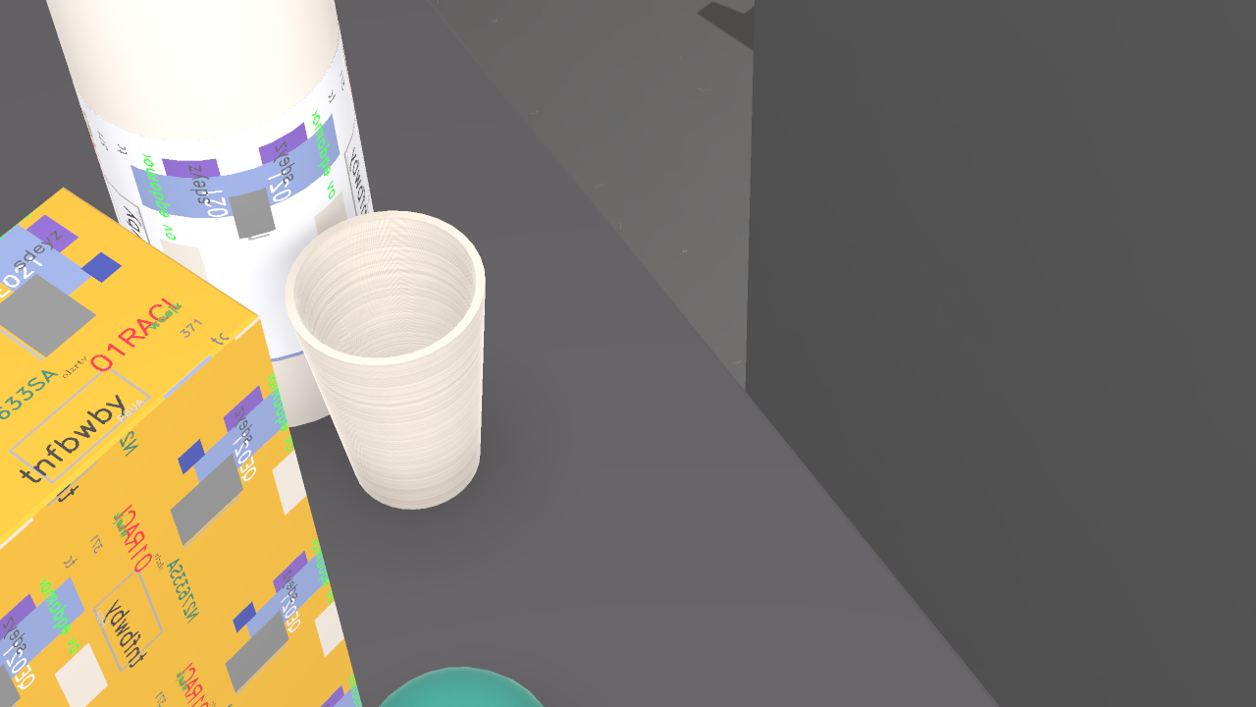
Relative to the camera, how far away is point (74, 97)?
35.52 inches

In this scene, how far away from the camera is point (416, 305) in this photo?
0.754m

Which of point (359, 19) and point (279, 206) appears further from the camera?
point (359, 19)

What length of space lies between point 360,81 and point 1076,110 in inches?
16.92

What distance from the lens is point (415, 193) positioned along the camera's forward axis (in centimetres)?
86.3

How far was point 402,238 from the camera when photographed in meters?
0.730

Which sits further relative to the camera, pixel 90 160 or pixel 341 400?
pixel 90 160

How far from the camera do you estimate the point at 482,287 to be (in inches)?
27.70

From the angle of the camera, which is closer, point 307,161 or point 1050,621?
point 307,161

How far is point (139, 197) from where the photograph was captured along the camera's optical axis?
0.701 m

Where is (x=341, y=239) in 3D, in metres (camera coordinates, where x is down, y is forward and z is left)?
(-0.039, 0.724, 0.097)

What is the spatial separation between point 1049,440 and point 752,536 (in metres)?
0.624

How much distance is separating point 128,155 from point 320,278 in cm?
7.9

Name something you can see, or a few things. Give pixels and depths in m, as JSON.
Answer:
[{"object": "cup", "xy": [391, 312], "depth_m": 0.756}]

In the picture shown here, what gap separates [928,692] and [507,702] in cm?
15.3

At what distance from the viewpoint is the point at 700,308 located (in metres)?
1.907

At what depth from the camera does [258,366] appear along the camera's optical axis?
0.447 metres

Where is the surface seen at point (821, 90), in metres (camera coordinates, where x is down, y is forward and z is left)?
(-0.174, 1.410, -0.128)
